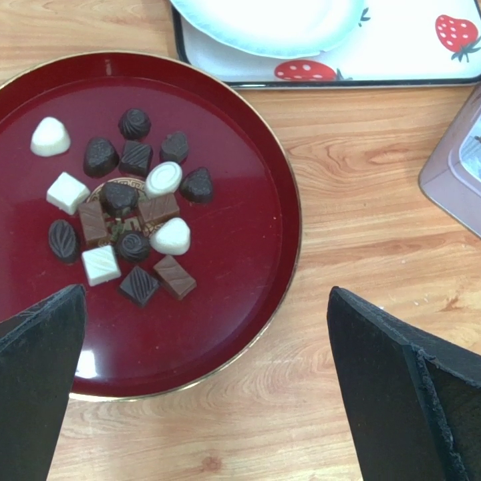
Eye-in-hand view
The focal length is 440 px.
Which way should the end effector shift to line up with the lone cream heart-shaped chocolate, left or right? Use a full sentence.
In this image, the lone cream heart-shaped chocolate sits on the gripper's left.
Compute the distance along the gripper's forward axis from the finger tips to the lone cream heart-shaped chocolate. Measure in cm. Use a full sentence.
Projected onto the approach axis, the distance from the fingertips to the lone cream heart-shaped chocolate comes to 22.4 cm.
